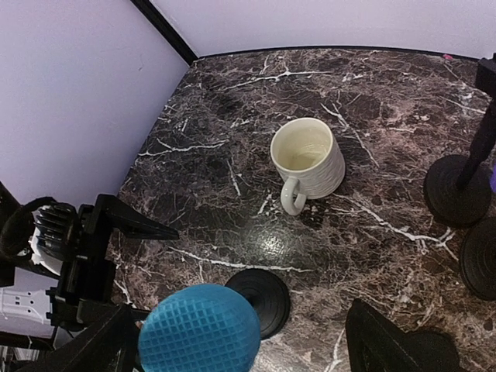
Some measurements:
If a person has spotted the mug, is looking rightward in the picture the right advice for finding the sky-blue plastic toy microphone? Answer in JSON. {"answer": "no"}
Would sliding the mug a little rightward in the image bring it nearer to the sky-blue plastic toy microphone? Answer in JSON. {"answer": "no"}
